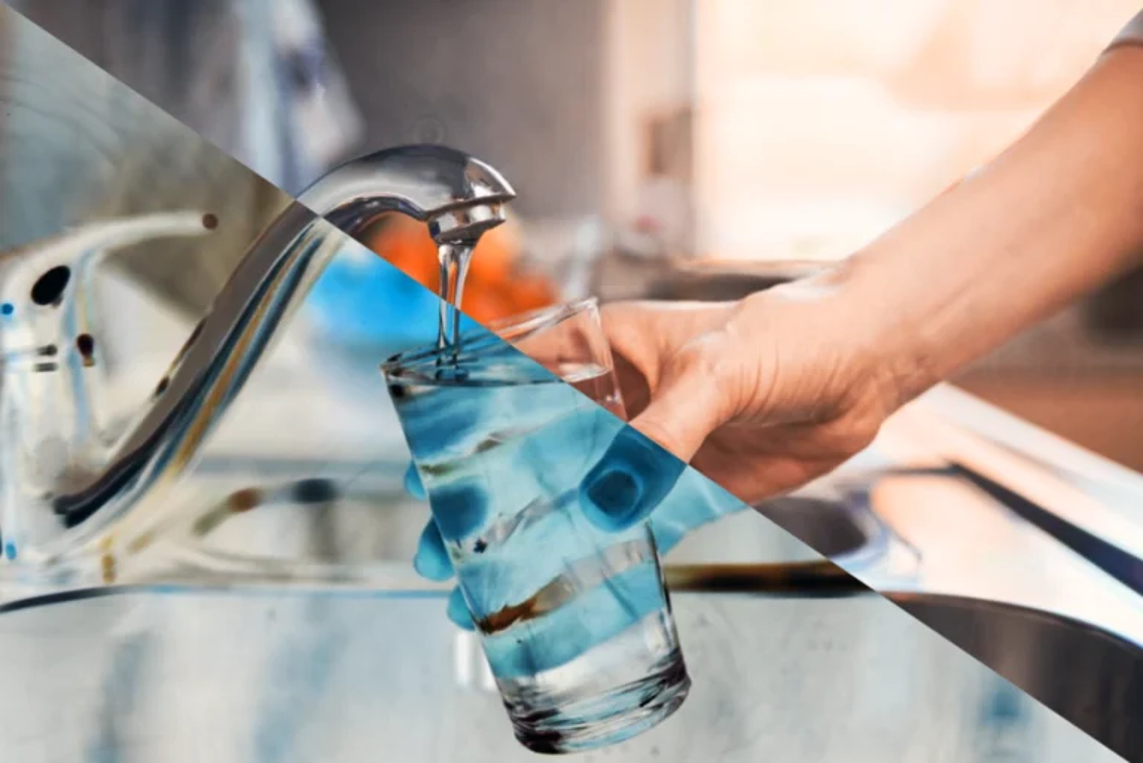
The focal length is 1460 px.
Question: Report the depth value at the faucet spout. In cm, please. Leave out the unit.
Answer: 49.0

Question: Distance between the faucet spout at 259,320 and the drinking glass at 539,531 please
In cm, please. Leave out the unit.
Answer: 11.8

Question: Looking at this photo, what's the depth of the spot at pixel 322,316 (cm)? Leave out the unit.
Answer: 54.0

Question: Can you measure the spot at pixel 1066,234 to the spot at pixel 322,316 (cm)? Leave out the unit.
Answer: 26.2

